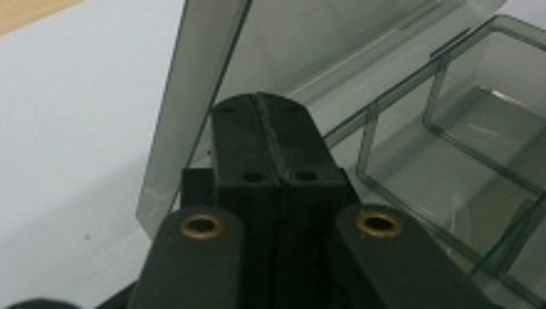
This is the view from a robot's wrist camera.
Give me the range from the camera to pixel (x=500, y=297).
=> Approx. 20.5 cm.
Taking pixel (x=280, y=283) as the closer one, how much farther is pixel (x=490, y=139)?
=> Approx. 17.7 cm.
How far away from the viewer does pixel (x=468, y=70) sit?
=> Approx. 27.2 cm.
